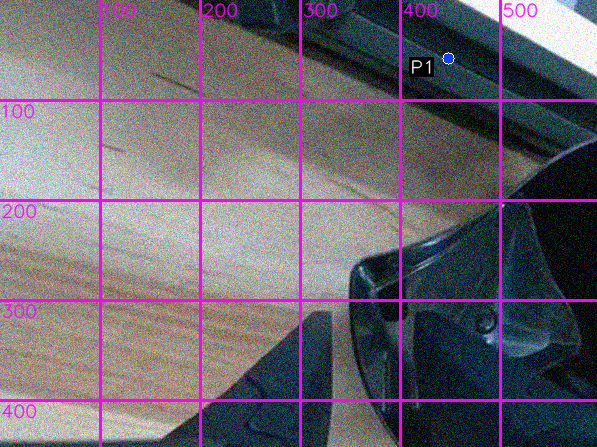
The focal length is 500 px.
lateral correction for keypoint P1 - Right
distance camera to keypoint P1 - 11.7 centimeters
